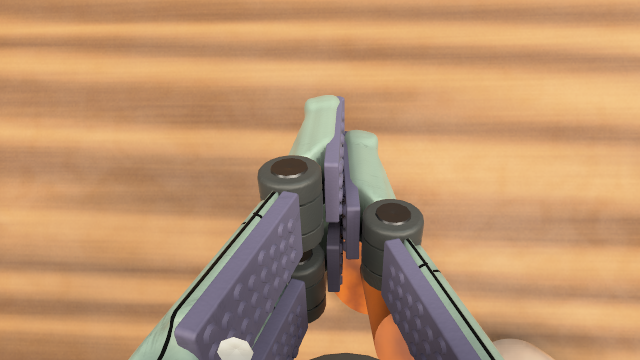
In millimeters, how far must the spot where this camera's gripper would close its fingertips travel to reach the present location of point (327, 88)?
180

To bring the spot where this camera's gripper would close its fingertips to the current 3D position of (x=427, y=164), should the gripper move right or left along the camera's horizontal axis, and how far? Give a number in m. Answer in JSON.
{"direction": "right", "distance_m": 0.072}

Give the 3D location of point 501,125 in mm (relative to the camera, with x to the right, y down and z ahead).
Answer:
(133, -40, 289)

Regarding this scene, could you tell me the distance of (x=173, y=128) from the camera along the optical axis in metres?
0.305

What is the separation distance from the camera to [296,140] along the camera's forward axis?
0.112 metres

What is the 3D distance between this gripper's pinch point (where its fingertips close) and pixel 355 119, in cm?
17.0

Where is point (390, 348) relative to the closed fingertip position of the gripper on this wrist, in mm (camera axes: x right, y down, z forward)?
(16, 58, -2)

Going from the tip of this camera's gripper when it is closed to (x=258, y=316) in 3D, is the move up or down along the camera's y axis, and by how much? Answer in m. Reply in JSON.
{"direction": "down", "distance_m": 0.027}

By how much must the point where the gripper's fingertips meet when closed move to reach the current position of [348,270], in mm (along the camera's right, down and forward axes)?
(12, 65, 142)

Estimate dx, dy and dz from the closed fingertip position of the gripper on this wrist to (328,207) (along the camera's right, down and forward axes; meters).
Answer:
(-0.005, 0.009, -0.032)

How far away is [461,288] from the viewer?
0.284m

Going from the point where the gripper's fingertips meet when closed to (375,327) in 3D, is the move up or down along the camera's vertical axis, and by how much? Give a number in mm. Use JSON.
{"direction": "down", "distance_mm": 52}

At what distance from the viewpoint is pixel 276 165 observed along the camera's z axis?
0.091m

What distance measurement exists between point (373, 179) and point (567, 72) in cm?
25.4

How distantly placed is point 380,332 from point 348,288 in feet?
0.485

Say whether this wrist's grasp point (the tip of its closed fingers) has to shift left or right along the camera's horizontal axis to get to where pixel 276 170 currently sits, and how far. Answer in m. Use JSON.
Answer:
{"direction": "left", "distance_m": 0.017}

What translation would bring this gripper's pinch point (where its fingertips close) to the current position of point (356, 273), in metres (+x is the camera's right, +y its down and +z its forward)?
(0.018, 0.066, 0.139)

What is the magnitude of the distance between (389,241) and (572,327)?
0.265 meters

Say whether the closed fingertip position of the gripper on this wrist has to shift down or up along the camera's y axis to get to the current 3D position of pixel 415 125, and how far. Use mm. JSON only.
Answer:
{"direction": "up", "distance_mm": 39}

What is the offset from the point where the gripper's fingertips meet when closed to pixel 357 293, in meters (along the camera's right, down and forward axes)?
(0.019, 0.081, 0.142)
